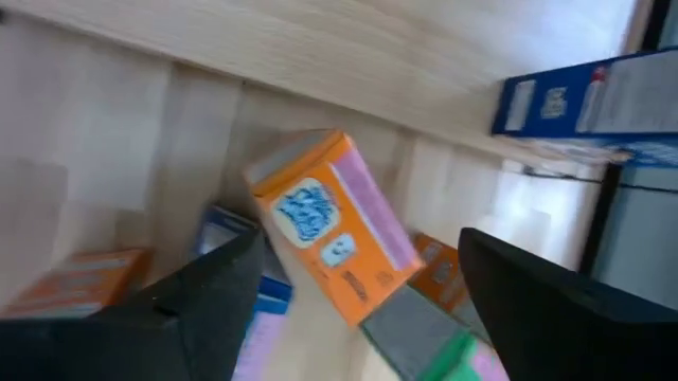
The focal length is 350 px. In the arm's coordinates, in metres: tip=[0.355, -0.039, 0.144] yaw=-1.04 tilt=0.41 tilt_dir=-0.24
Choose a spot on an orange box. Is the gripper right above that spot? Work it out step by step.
Orange box: pixel (331, 221)
Spot straight below the gripper: (342, 231)
Gap right in the picture ≈ -0.006 m
Gap up in the picture ≈ 0.004 m
Picture right, in the arm's axes = (cos(yaw), sin(yaw)) = (cos(-1.04), sin(-1.04)) = (0.506, -0.862)
Picture up, in the arm's axes = (-sin(yaw), cos(yaw)) = (0.862, 0.506)
Move = gap right × picture right + gap up × picture up = -0.006 × (0.506, -0.862) + 0.004 × (0.862, 0.506) = (0.000, 0.007) m
New position = tip + move = (0.355, -0.039) + (0.000, 0.007) = (0.355, -0.032) m
Distance to move = √(0.000² + 0.007²) = 0.007 m
Lined up (within 0.02 m)? 0.007 < 0.02, so yes
